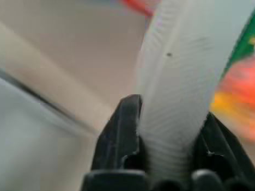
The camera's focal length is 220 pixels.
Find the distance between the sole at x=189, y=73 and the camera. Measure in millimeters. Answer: The sole at x=189, y=73 sits about 68 millimeters away.
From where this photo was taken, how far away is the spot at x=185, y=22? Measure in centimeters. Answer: I'd say 7.8 centimeters.
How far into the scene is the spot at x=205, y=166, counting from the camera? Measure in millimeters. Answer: Roughly 62 millimeters from the viewpoint.
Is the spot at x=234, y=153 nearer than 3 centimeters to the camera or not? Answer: no
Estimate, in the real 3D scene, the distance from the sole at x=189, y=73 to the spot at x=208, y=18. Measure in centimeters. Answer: That's roughly 2.5 centimeters.
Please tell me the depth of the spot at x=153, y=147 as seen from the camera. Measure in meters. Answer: Depth: 0.064 meters.
